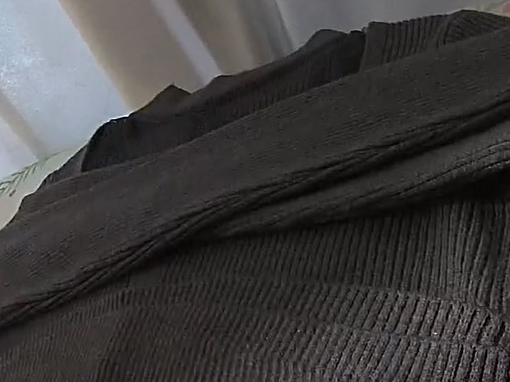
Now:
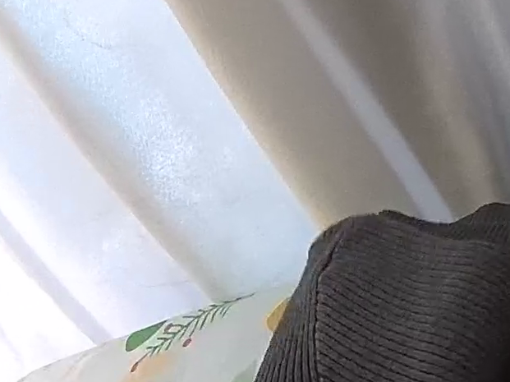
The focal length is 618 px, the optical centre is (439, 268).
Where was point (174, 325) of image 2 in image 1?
[4, 183]
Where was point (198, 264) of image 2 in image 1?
[26, 127]
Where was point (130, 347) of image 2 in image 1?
out of view
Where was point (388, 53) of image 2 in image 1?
out of view
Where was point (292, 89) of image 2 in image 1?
out of view
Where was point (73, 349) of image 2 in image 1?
out of view
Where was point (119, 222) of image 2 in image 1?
out of view
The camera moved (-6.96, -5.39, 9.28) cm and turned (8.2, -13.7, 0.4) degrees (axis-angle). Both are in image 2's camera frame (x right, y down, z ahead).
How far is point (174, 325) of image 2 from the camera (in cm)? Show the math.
Same point in image 1: (4, 183)
Lens distortion: too large to triangulate
Estimated depth ≈ 49.5 cm
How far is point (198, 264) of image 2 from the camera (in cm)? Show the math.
Same point in image 1: (26, 127)
Lens distortion: too large to triangulate
Estimated depth ≈ 49.5 cm
